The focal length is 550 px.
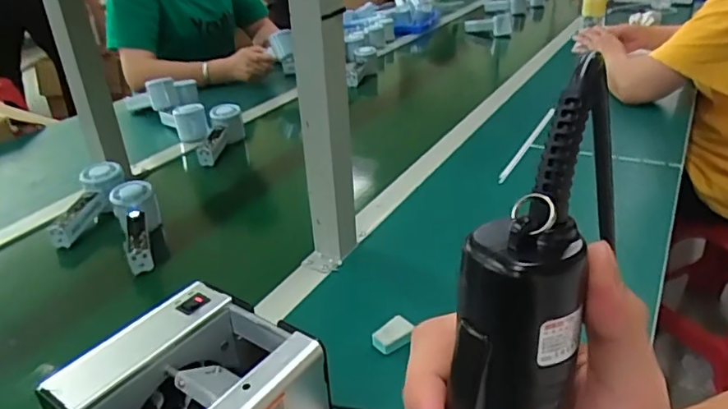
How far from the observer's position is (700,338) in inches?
53.19

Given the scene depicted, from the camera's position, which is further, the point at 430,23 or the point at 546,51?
the point at 430,23

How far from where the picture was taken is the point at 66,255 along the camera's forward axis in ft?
2.427

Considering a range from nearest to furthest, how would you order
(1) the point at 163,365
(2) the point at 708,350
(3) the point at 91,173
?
(1) the point at 163,365, (3) the point at 91,173, (2) the point at 708,350

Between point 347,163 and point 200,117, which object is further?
point 347,163

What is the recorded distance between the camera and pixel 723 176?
3.687ft

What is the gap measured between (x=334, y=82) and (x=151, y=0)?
0.556 m

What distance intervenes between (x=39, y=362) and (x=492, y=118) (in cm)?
83.9

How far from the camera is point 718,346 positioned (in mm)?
1298

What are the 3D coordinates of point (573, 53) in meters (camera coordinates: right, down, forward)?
(0.534, -0.385, 1.399)

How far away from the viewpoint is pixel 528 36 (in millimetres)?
2058

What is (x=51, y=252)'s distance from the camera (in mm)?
739

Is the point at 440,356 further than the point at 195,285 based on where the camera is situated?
No

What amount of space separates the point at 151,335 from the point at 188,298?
0.122 feet

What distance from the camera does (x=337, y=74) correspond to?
4.048 feet

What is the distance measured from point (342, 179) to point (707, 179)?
2.846 ft

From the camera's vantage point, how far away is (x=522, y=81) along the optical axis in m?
1.248

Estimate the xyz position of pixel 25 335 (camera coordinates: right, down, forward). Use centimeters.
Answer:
(-35.9, 13.9, 58.2)

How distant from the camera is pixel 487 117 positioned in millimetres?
1073

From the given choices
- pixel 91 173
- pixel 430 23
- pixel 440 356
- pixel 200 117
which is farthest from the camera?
pixel 430 23

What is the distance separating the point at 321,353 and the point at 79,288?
1.585 feet

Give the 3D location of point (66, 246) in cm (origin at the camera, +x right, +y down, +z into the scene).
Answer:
(-40.0, 5.7, 73.6)

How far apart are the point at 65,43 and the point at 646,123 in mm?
1018
